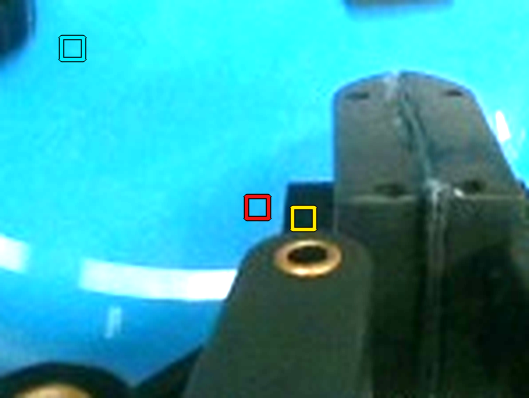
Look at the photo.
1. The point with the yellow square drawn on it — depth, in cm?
About 9.4 centimeters
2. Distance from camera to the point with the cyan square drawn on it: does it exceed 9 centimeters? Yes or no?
Yes
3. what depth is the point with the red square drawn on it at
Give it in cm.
About 11.6 centimeters
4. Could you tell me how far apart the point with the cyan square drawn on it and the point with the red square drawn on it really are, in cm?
About 4.1 centimeters
